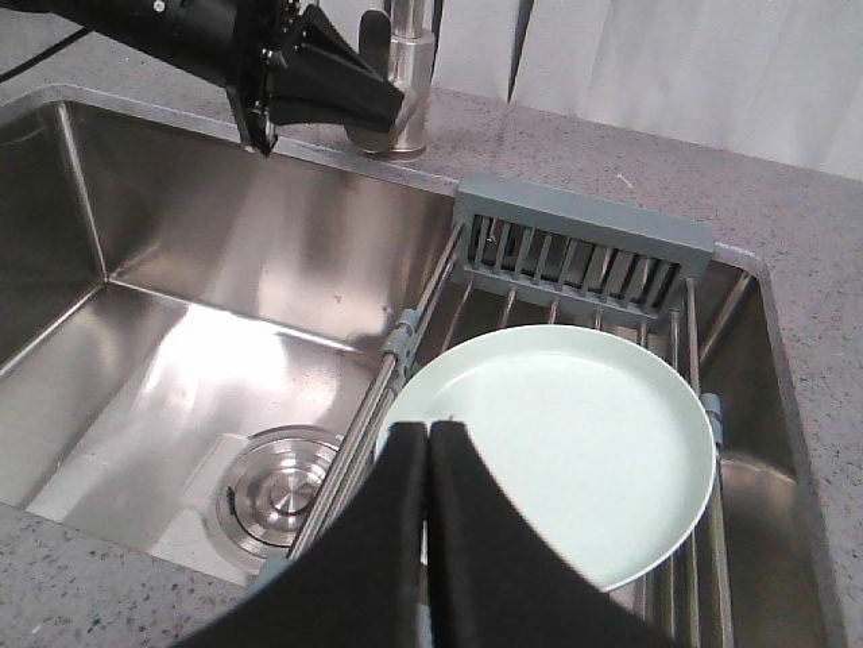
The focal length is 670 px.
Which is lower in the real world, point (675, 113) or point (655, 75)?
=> Point (675, 113)
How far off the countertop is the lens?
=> 25.1 cm
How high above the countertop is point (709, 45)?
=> 8.6 cm
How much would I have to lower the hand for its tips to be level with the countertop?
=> 15.2 cm
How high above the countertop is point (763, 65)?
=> 7.9 cm
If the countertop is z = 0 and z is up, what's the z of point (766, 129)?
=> 2.7 cm
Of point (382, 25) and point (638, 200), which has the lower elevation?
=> Point (638, 200)
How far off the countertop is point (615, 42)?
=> 7.4 cm
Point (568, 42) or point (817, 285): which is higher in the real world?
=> Point (568, 42)
